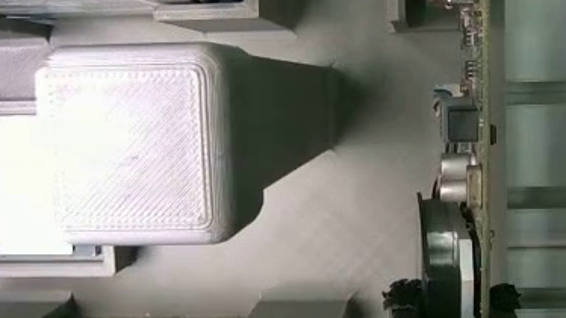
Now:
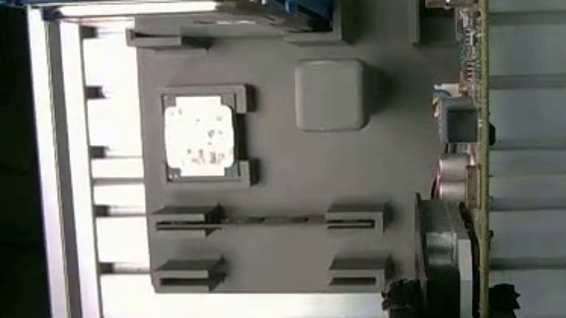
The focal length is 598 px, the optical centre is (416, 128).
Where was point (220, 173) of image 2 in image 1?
[64, 249]
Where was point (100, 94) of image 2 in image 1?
out of view
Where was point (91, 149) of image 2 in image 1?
out of view
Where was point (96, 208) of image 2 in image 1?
out of view
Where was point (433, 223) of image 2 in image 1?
on the gripper
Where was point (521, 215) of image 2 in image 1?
out of view
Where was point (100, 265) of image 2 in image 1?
out of view
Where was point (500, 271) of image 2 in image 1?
out of view
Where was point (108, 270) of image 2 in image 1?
out of view
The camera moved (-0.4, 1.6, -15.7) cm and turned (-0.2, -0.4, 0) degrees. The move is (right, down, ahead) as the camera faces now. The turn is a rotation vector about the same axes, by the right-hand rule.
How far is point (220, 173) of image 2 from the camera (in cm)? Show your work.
Match in image 1: (64, 249)
Lens distortion: small
Without the rotation = (64, 249) rotated by (0.2, 0.4, 0) degrees = (70, 246)
Disparity in x = 70 - 220 = -150 px
Pixels from centre = 70 - 416 = -346 px
Depth = (focal length * move right - pixels from centre * move ahead) / disparity = (598 * (-0.4) - (-346) * (-15.7)) / (-150) = (-239.2 - 5432.2) / (-150) = -5671.4 / (-150) = 37.8 cm
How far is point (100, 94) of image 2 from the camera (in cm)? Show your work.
Match in image 1: out of view, so can't triangulate
Depth by eye ~ 40.0 cm
